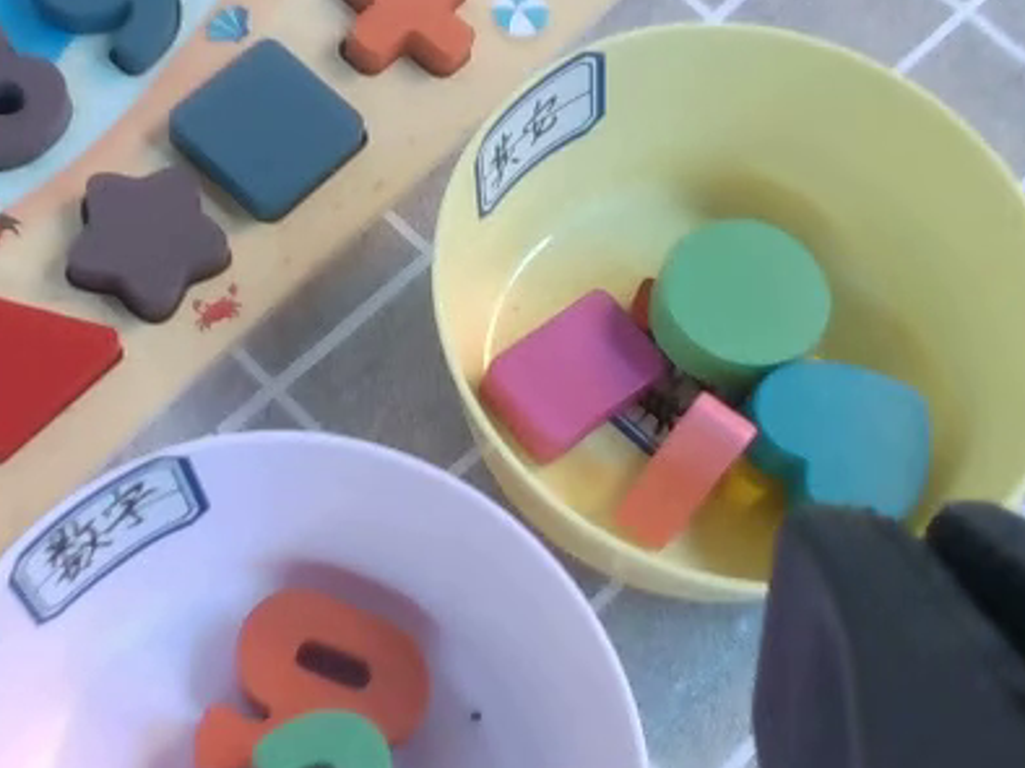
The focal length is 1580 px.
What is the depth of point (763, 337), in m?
0.320
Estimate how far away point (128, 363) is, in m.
0.332
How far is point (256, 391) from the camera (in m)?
0.335
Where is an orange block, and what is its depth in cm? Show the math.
Location: (682, 467)
Edge pixels: (653, 453), (709, 495)
Size in the image = sqrt((709 - 653)^2 + (495 - 453)^2) = 70 px
True size: about 1.3 cm
Distance = focal length * true size / size in the image = 1580 * 1.3 / 70 = 29.3 cm
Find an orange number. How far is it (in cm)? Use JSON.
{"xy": [326, 652], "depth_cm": 29.8}
